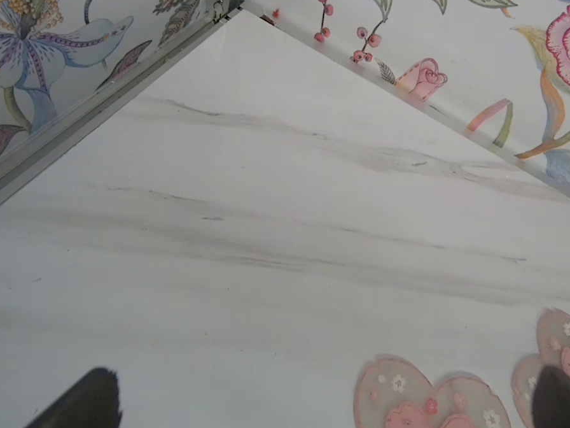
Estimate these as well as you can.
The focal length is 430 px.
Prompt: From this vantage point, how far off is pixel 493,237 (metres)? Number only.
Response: 0.419

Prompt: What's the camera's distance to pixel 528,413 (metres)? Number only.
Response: 0.333

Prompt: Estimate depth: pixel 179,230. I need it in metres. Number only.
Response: 0.341

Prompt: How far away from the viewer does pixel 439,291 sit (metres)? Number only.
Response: 0.370

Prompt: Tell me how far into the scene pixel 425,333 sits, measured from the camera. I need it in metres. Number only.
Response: 0.347

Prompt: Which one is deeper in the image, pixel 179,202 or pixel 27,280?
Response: pixel 179,202

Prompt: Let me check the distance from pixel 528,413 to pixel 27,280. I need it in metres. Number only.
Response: 0.365

